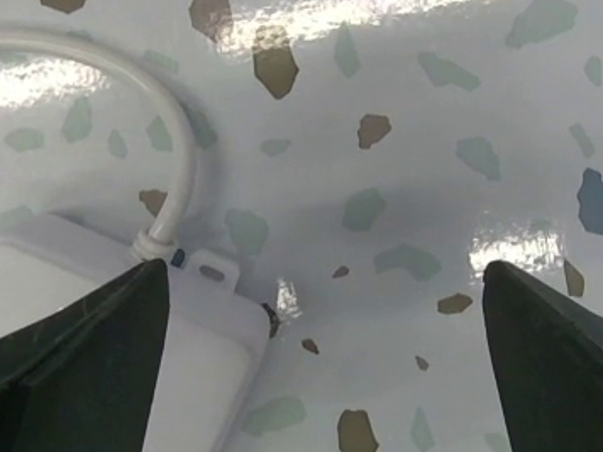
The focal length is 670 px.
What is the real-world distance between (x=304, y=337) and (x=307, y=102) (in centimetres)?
7.1

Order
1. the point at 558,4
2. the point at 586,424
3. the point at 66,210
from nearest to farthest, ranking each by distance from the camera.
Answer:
1. the point at 586,424
2. the point at 558,4
3. the point at 66,210

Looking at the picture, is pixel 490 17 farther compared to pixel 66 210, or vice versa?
pixel 66 210

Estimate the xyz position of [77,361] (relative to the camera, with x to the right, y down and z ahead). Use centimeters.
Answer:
(-3.2, 2.0, 9.9)

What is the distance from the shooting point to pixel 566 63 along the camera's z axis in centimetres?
18.2

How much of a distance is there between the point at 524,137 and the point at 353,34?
5.7 centimetres

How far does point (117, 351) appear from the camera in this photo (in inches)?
4.59

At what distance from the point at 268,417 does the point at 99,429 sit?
0.11 meters

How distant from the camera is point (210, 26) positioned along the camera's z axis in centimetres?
18.6

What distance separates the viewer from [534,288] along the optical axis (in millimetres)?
120

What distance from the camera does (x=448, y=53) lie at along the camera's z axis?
0.603ft

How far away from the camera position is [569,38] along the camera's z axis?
180 millimetres

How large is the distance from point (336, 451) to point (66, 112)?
0.434 ft

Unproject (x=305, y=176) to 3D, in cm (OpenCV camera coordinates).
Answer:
(0.1, -1.4, 19.4)

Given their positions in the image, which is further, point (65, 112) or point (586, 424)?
point (65, 112)

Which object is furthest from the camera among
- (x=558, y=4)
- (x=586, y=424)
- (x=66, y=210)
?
(x=66, y=210)

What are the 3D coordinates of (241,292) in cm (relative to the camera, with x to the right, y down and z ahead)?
(-1.8, 2.0, 20.4)

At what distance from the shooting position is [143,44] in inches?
7.43

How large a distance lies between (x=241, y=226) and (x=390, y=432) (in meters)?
0.08

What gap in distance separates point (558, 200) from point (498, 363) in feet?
0.24

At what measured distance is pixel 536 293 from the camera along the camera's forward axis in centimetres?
11.7

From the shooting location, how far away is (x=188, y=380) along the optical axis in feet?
0.59
